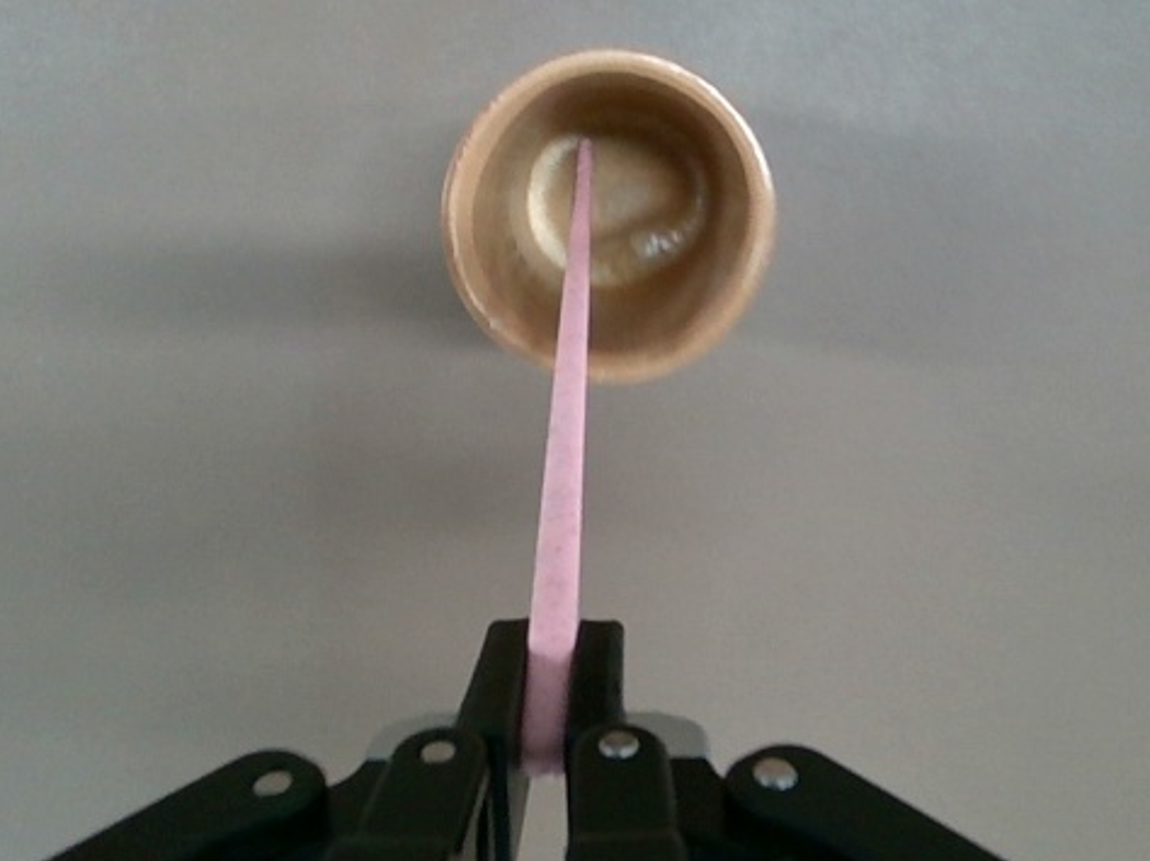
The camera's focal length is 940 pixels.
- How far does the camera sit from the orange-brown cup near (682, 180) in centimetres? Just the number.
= 31.8
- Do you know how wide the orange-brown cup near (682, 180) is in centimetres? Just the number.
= 8.9
